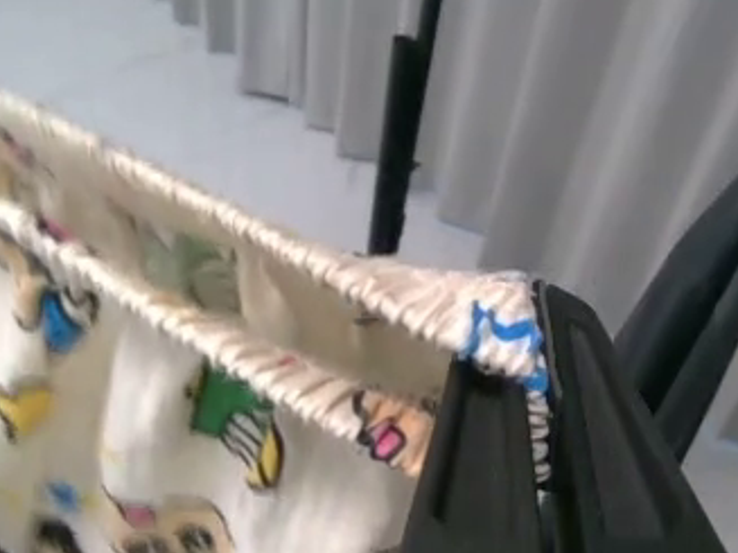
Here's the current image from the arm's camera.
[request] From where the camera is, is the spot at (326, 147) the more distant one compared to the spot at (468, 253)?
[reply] Yes
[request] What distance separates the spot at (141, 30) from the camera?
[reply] The camera sees the spot at (141, 30) at a depth of 2.41 m.
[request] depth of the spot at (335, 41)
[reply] The camera is separated from the spot at (335, 41) by 1.90 m.
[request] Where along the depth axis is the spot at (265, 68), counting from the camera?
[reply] The distance between the camera and the spot at (265, 68) comes out to 2.15 m.
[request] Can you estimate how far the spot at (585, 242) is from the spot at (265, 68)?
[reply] The spot at (265, 68) and the spot at (585, 242) are 1.11 m apart.
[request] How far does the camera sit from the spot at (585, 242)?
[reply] The camera is separated from the spot at (585, 242) by 1.50 m.
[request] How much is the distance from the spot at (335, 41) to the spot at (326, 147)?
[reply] distance from the spot at (335, 41) to the spot at (326, 147) is roughly 0.28 m
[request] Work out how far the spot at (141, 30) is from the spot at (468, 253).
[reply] A string stretched from the spot at (141, 30) to the spot at (468, 253) would measure 1.34 m.
